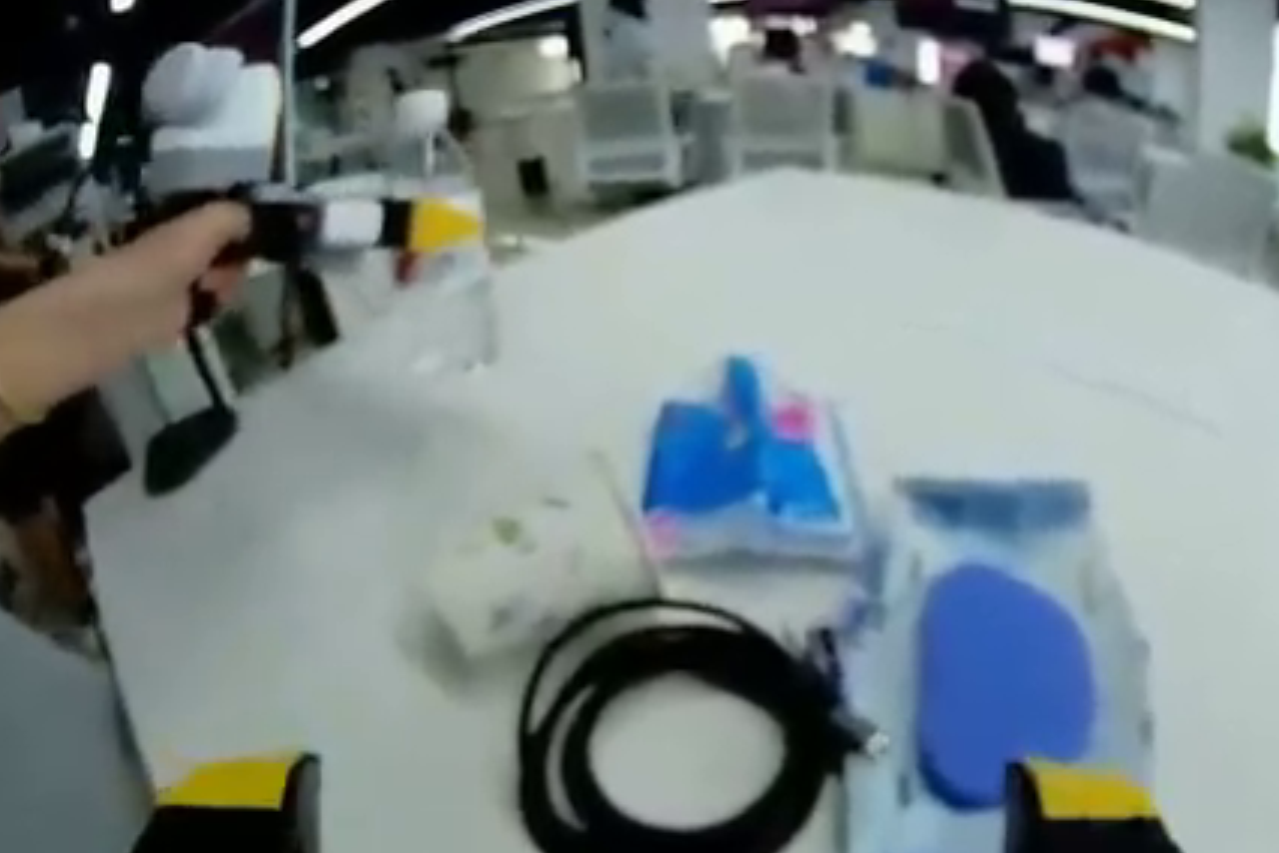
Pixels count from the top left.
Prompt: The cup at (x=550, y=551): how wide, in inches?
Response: Just about 2 in.

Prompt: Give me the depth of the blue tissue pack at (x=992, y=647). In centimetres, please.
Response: Looks like 22 cm.

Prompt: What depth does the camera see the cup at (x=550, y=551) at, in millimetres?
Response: The cup at (x=550, y=551) sits about 227 mm away.

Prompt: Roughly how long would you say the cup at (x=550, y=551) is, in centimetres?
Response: around 8 cm

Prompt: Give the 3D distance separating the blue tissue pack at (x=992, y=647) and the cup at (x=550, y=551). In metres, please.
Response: Approximately 0.17 m.

